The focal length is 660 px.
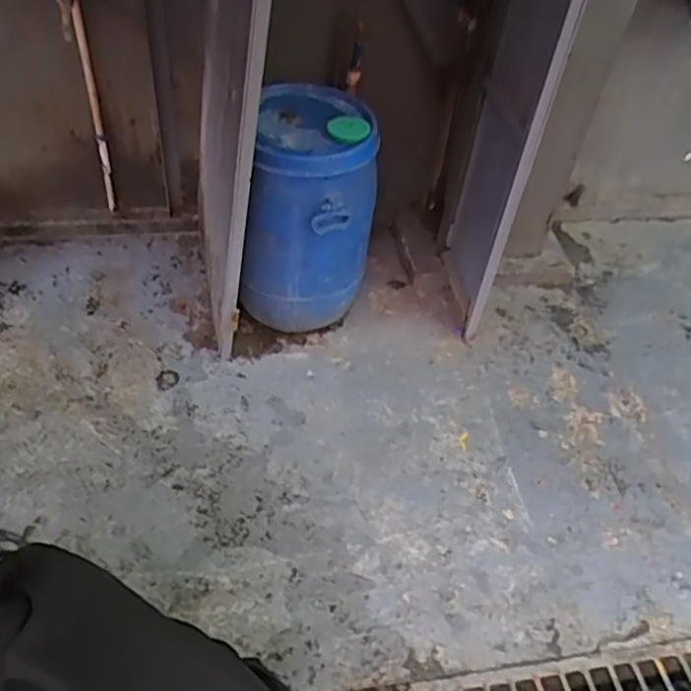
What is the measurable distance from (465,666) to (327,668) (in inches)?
10.49

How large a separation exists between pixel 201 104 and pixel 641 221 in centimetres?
156.8

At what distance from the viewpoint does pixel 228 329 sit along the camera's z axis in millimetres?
1740

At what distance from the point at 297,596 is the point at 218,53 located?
3.701 feet

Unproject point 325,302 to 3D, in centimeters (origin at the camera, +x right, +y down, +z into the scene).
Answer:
(-5.1, -10.9, 169.4)

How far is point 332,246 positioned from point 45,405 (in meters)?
0.79

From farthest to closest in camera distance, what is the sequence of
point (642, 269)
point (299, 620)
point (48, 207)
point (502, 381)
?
point (642, 269)
point (48, 207)
point (502, 381)
point (299, 620)

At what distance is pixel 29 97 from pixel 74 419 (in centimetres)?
86.9

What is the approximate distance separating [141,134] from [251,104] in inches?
26.99

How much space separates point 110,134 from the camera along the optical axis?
183.2 cm

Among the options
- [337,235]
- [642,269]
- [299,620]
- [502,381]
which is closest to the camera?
[299,620]

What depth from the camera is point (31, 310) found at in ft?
5.93

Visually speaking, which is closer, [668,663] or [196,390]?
[668,663]

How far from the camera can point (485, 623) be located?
1.34 metres

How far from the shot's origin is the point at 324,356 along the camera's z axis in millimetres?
1771

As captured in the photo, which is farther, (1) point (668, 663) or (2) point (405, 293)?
(2) point (405, 293)

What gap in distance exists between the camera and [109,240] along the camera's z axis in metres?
1.96

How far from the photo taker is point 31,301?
6.008ft

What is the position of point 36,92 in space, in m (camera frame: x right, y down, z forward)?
(-0.807, -0.663, 1.735)

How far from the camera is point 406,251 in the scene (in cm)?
198.2

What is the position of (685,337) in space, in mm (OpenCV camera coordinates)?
(1051, -26, 2051)

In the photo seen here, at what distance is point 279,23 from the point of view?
2011 mm
